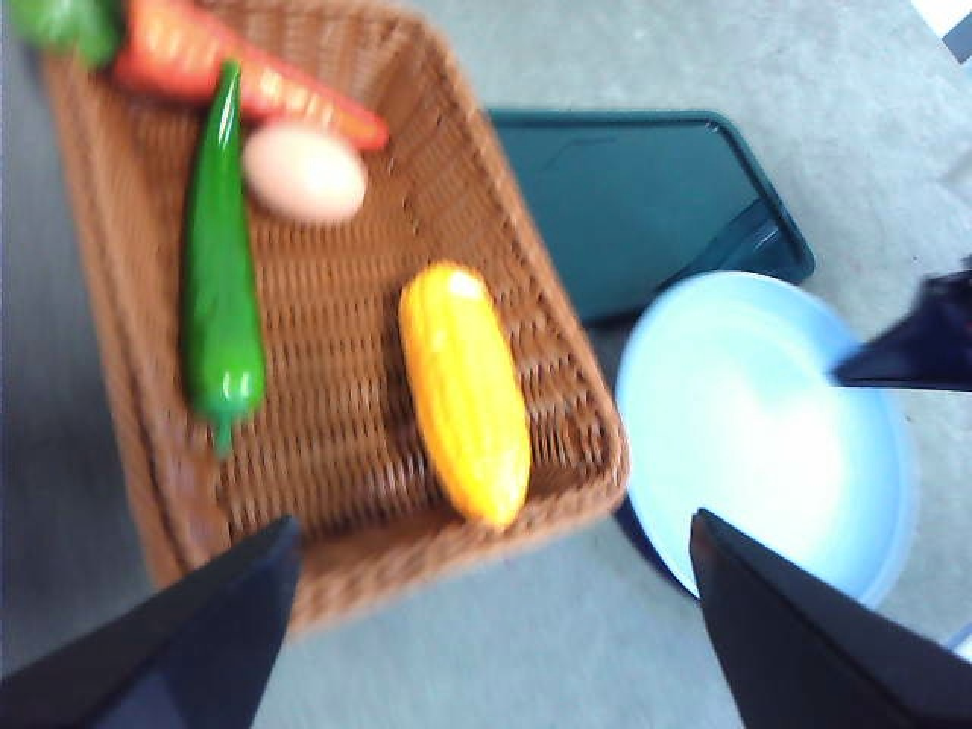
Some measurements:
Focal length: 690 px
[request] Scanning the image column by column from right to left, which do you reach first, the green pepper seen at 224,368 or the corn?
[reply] the corn
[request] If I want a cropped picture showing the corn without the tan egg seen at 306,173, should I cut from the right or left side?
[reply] left
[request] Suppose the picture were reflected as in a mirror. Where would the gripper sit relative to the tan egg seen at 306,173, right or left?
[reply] left
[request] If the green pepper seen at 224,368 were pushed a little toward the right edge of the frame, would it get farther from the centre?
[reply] no
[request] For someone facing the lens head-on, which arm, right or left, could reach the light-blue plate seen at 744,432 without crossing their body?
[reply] left
